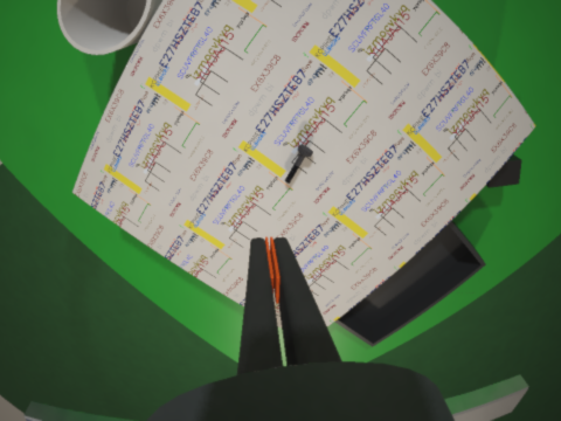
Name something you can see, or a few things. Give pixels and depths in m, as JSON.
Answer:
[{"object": "cup", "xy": [104, 22], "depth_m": 0.201}, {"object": "bolt", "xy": [298, 161], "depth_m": 0.197}, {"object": "box", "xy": [277, 91], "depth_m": 0.185}, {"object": "tray", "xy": [415, 287], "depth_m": 0.340}]

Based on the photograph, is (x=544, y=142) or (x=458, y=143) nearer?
(x=458, y=143)

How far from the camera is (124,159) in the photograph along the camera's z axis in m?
0.210

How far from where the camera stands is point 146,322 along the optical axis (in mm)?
1347

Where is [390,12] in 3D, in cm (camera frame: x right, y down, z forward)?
(6.5, -11.1, 15.8)

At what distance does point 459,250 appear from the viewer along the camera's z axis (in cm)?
31.5

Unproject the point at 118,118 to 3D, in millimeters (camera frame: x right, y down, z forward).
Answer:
(-107, -62, 196)

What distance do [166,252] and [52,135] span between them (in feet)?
0.635

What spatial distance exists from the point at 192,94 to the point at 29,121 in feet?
0.778

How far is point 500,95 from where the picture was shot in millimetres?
172

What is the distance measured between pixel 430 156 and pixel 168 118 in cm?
16.8

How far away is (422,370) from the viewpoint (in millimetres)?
1392

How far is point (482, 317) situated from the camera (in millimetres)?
1215

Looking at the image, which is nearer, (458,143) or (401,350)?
(458,143)

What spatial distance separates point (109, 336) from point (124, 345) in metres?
0.092

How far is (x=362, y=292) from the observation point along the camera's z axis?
250 millimetres

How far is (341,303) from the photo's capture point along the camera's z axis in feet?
0.842

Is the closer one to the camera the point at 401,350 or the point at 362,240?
the point at 362,240
